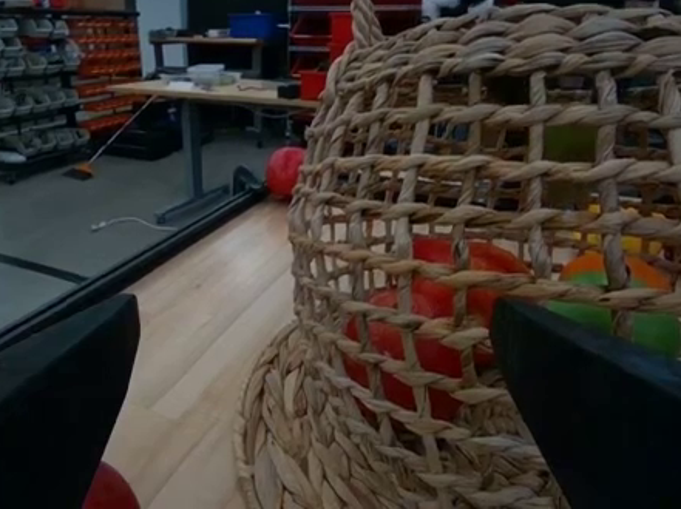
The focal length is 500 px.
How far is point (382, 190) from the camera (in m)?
0.19
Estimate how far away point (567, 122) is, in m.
0.14
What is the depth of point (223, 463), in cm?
28.0
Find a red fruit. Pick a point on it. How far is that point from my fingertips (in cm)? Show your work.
Where the fingertips would meet: pixel (327, 322), depth ≈ 11.0 cm
Red fruit: pixel (284, 162), depth ≈ 67.3 cm
Ahead = object depth − fingertip depth = 67.3 − 11.0 = 56.3 cm
Right of the fingertips ≈ -0.4 cm
Down from the fingertips ≈ -11.6 cm
Straight-line distance = √(ahead² + right² + down²) = √(56.3² + (-0.4)² + (-11.6)²) = 57.5 cm
